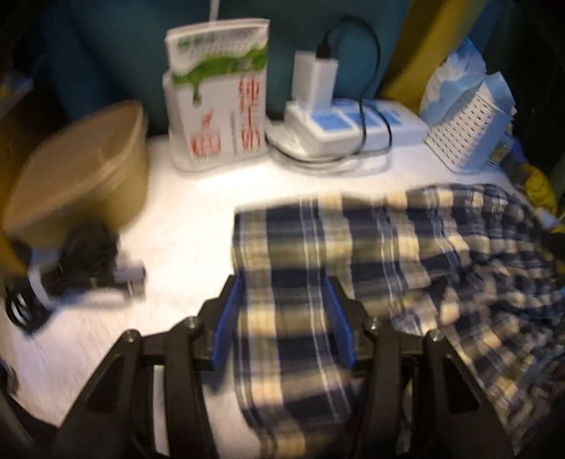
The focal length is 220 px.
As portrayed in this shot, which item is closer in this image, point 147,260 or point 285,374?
point 285,374

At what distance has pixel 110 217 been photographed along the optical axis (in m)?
0.136

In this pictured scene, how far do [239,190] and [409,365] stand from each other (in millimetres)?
170

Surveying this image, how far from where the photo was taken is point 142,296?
124mm

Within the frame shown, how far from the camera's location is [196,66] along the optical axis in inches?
4.62

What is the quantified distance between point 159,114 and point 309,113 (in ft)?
0.574

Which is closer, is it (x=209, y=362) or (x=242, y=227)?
(x=209, y=362)

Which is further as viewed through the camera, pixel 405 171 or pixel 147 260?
pixel 405 171

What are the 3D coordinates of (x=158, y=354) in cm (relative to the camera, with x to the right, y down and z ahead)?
(-4.8, 4.9, 6.4)

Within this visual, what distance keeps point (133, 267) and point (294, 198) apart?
0.447 ft

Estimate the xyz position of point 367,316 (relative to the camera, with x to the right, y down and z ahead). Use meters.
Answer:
(0.038, 0.039, 0.084)

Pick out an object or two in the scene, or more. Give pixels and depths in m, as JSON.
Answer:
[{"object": "milk carton", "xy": [217, 95], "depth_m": 0.145}, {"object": "white textured table cover", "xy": [184, 226], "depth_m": 0.157}, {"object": "plaid pants", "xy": [406, 254], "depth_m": 0.140}]

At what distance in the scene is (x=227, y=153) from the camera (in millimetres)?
194

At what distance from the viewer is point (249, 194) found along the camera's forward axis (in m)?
0.177

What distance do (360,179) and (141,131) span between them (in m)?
0.205

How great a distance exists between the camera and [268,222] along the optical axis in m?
0.153

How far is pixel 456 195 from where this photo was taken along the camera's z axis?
162 millimetres

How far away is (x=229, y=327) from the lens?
0.090 m
